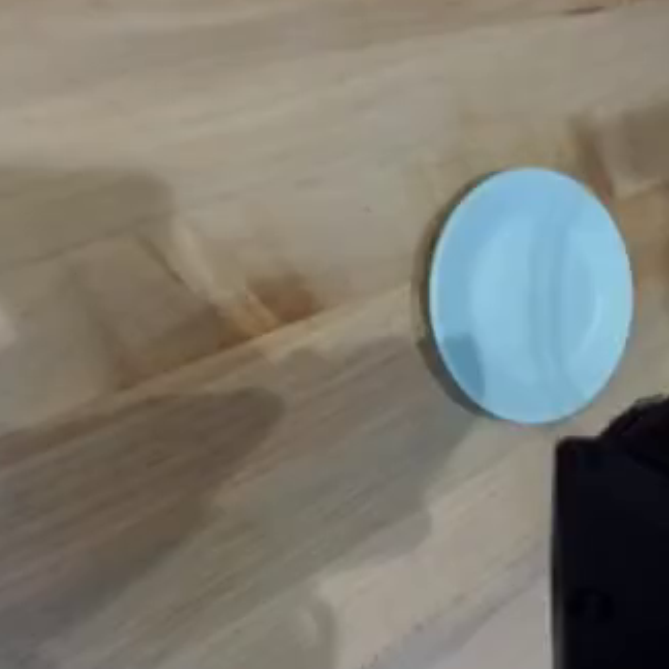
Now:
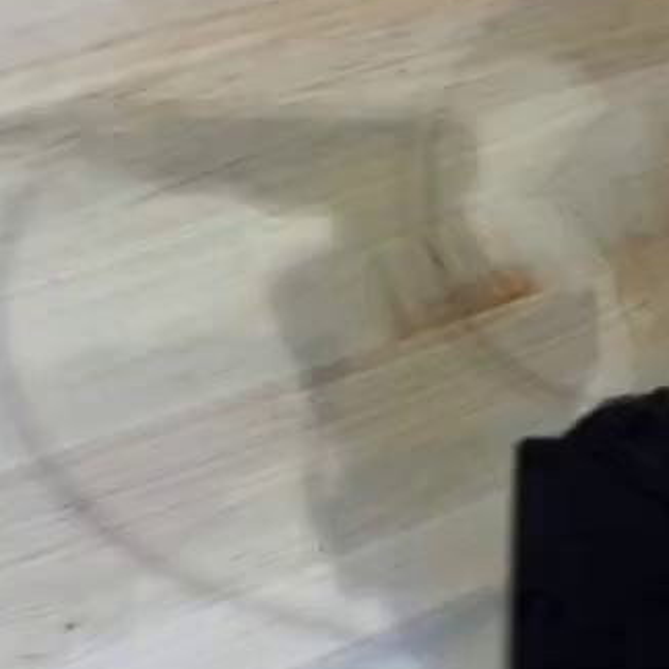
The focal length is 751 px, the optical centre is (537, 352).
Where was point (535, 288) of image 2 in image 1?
[317, 305]
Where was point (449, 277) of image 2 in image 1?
[191, 294]
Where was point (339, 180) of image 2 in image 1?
[2, 152]
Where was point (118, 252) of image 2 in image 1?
out of view
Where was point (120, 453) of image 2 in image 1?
out of view
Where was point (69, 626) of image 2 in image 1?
out of view
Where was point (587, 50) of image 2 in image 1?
[364, 2]
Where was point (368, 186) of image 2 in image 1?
[54, 163]
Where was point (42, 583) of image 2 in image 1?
out of view
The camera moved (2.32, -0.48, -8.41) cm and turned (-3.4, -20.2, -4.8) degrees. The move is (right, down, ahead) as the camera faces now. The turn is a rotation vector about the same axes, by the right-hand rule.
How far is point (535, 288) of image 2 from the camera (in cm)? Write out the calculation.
Same point in image 1: (317, 305)
Lens distortion: small
Corrected for the turn = (317, 305) rotated by (3.4, 20.2, 4.8) degrees = (594, 255)
Disparity in x = 594 - 535 = 59 px
Pixels from centre = 594 - 537 = 57 px
Depth = (focal length * move right - pixels from centre * move ahead) / disparity = (751 * 2.32 - 57 * (-8.41)) / 59 = (1742.32 - (-479.37)) / 59 = 2221.69 / 59 = 37.7 cm
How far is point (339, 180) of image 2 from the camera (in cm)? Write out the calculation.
Same point in image 1: (2, 152)
Lens distortion: small
Corrected for the turn = (2, 152) rotated by (3.4, 20.2, 4.8) degrees = (343, 110)
Disparity in y = 110 - 180 = -70 px
Pixels from centre = 110 - 352 = -242 px
Depth = (focal length * move down - pixels from centre * move ahead) / disparity = (751 * (-0.48) - (-242) * (-8.41)) / (-70) = (-360.48 - 2035.22) / (-70) = -2395.7 / (-70) = 34.2 cm
